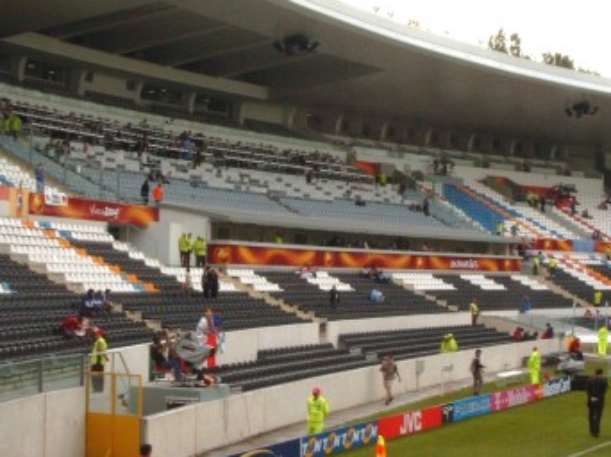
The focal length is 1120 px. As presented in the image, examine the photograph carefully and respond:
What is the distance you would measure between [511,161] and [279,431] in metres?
46.9

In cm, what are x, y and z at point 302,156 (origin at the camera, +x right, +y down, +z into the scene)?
(-12, -331, 5109)

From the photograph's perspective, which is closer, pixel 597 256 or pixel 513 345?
pixel 513 345

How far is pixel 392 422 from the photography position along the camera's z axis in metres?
22.9

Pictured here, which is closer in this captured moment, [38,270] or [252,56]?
[38,270]

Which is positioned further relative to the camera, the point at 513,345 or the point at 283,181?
the point at 283,181

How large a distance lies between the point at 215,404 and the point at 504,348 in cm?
1788

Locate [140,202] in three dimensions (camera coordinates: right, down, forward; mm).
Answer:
(-5317, -837, 36090)

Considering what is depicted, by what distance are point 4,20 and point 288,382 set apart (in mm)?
19780

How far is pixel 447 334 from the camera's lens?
123ft

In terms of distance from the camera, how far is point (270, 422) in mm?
24435

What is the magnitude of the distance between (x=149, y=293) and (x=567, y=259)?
3325cm

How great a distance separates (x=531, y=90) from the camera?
5515cm

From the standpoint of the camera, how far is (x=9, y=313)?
2279cm

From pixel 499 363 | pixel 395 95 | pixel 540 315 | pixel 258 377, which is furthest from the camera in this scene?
pixel 395 95

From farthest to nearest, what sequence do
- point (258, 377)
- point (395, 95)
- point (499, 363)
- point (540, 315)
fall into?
point (395, 95) > point (540, 315) > point (499, 363) > point (258, 377)

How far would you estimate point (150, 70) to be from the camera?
47390 millimetres

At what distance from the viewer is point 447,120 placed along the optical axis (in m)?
62.7

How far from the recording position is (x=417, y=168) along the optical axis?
196ft

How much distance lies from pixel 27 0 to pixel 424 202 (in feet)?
78.2

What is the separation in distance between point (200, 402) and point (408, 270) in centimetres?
2631

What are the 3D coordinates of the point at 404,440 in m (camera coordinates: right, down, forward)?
(2.00, 4.27, 22.86)

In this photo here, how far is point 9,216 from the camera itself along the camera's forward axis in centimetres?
3051
